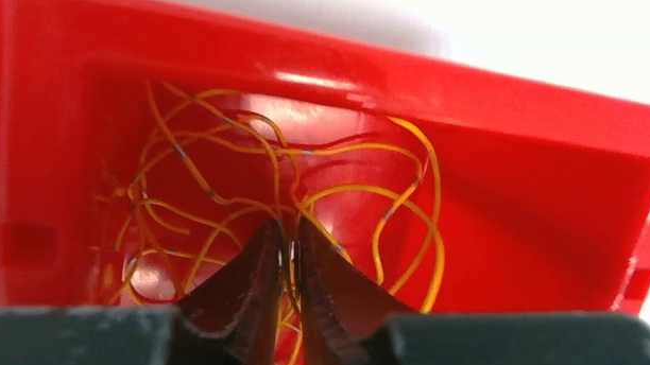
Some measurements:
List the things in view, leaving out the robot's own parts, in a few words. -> Red bin, tangled orange-yellow strands, white surface
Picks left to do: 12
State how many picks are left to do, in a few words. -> 12 picks left
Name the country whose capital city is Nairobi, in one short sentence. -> Nairobi is the capital of Kenya.
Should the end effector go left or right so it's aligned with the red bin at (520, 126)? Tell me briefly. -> From what I can see, right.
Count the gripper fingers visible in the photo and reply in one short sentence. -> There are two gripper fingers visible.
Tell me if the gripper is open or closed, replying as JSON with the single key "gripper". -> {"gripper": "closed"}
